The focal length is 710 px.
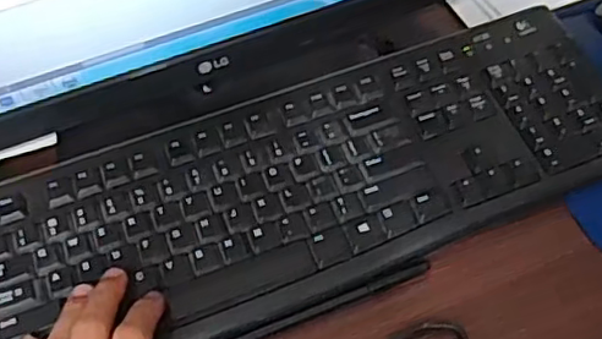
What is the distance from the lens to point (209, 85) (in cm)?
55.0

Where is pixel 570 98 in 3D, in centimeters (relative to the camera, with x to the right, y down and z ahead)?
(18.9, -5.0, 49.4)

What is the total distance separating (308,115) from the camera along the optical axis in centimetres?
49.8

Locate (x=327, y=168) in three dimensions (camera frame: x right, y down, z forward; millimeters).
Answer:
(18, -1, 473)

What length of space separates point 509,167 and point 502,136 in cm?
2.5

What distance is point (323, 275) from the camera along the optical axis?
17.28 inches

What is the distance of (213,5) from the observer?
443 mm

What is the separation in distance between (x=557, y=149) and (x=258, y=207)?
202 mm

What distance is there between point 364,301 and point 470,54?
205 mm

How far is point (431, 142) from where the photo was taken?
482mm

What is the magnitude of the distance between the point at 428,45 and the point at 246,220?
0.194 meters

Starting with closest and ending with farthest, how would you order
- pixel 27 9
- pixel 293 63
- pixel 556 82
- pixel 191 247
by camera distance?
pixel 27 9 < pixel 191 247 < pixel 556 82 < pixel 293 63

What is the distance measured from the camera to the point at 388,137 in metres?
0.482

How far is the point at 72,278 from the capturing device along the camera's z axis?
438 millimetres

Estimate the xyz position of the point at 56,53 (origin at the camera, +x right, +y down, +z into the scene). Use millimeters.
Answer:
(-144, -69, 424)

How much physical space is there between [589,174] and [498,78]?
0.093 meters

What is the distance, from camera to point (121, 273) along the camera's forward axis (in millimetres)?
425

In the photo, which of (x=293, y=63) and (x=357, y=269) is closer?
(x=357, y=269)

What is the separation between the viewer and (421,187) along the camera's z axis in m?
0.462

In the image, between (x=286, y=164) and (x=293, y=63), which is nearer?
(x=286, y=164)

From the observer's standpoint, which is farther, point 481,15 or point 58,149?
point 481,15

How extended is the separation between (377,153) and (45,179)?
222 mm

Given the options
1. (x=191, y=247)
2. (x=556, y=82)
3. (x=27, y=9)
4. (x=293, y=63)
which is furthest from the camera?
(x=293, y=63)
